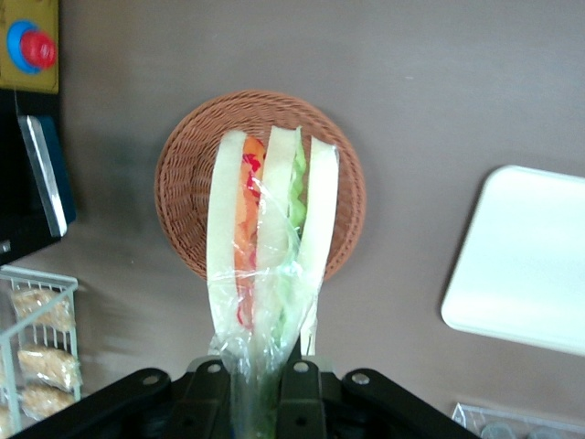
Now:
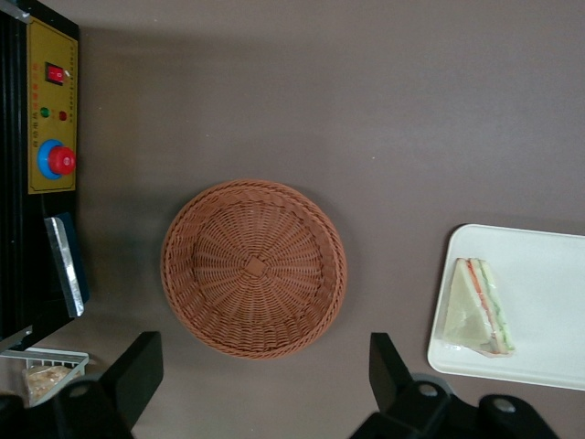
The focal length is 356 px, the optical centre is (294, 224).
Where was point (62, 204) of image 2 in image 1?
[41, 106]
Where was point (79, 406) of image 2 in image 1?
on the gripper
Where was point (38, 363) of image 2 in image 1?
[25, 285]
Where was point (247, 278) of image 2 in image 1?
hidden
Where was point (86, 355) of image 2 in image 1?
[75, 280]
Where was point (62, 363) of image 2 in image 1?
[50, 286]
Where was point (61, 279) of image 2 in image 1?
[40, 191]
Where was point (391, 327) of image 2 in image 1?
[406, 276]
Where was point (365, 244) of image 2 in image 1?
[387, 181]
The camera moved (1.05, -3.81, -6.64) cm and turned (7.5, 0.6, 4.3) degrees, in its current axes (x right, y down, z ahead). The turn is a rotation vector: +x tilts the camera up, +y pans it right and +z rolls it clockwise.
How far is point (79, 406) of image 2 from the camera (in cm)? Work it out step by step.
In image 1: it moves with the camera, so can't triangulate
Estimated depth ≈ 9.7 cm
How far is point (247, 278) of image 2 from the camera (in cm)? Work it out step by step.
In image 1: hidden, so can't triangulate
Estimated depth ≈ 59.6 cm
